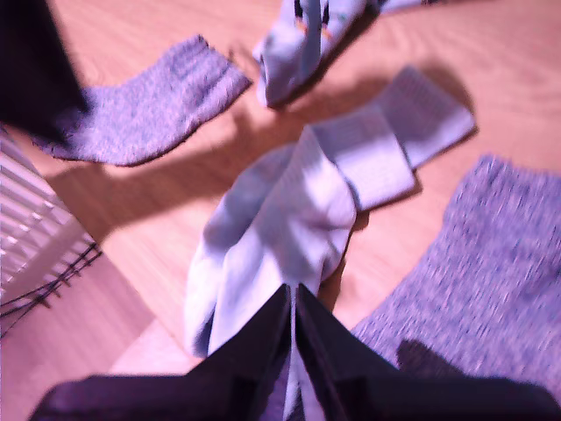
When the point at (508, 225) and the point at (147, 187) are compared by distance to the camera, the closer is the point at (508, 225).
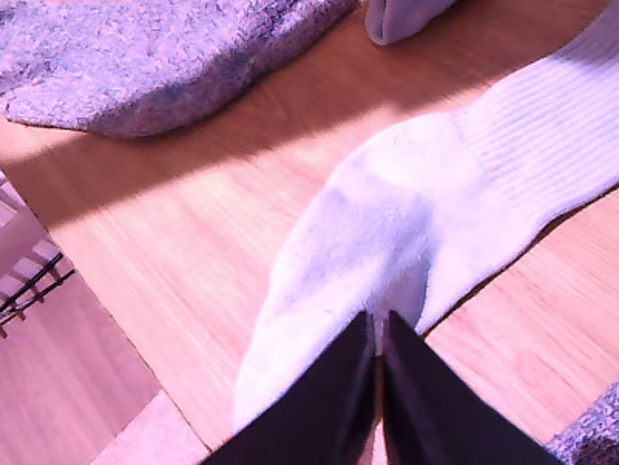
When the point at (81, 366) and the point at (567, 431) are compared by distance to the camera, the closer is the point at (567, 431).
